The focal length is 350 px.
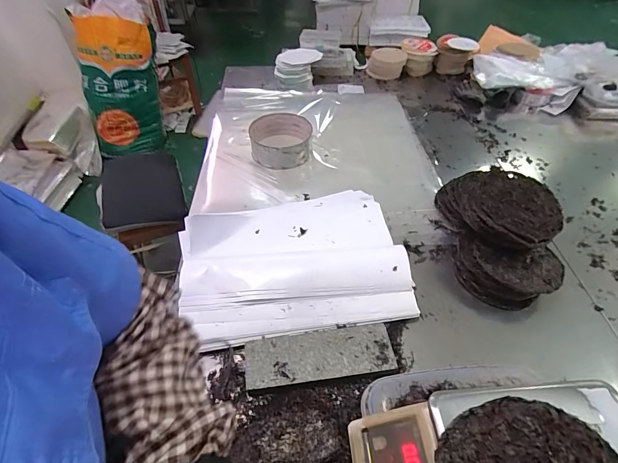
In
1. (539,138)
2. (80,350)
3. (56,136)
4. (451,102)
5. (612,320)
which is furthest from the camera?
(56,136)

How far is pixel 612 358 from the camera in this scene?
28.52 inches

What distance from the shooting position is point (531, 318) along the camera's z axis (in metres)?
0.797

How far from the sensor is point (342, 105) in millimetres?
1379

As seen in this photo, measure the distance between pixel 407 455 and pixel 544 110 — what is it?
145.9 centimetres

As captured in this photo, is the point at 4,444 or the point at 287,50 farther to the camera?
the point at 287,50

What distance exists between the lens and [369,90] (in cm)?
146.7

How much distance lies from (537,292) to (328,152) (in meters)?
0.707

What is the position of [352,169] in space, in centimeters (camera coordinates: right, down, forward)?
(13.7, -19.5, 111.1)

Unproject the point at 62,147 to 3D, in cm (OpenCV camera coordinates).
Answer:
(-140.2, -47.8, 201.4)

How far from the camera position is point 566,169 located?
44.40 inches

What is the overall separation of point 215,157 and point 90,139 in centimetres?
129.7

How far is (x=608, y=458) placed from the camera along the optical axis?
1.092 ft

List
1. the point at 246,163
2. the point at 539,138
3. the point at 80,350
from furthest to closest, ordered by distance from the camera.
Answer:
the point at 539,138 → the point at 246,163 → the point at 80,350

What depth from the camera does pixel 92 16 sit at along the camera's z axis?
1.811 m

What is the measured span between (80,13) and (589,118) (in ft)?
7.922

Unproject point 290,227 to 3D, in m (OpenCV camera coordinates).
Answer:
(-0.048, -0.011, 0.920)

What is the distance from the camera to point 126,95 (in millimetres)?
1907

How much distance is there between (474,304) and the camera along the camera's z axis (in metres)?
0.829

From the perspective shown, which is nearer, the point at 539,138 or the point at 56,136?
the point at 539,138

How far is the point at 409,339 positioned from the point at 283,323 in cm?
27.4

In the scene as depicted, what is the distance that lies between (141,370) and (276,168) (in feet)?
2.878

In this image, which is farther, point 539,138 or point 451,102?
point 451,102
